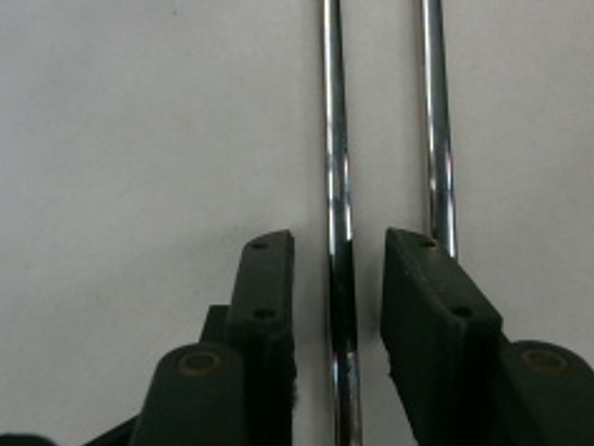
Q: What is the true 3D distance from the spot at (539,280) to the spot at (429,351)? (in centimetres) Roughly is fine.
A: Approx. 5 centimetres.
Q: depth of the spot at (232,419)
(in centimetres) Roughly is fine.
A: Approx. 6 centimetres.
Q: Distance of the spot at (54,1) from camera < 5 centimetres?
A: No.
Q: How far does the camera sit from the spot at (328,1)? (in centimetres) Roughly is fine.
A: Approx. 11 centimetres.
